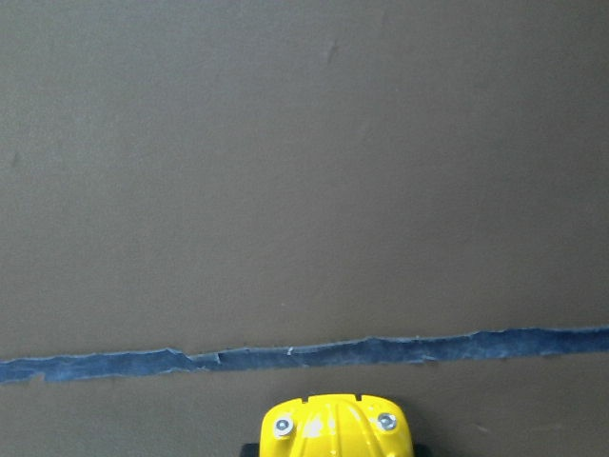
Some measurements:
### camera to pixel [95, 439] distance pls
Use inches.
6.4 inches

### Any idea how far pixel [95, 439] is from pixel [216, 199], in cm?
9.9 centimeters

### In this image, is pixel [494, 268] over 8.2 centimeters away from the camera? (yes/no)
yes

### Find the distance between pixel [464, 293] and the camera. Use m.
0.152 meters

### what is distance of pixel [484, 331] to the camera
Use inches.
6.0 inches

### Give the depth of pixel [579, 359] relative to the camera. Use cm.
14.8 centimeters

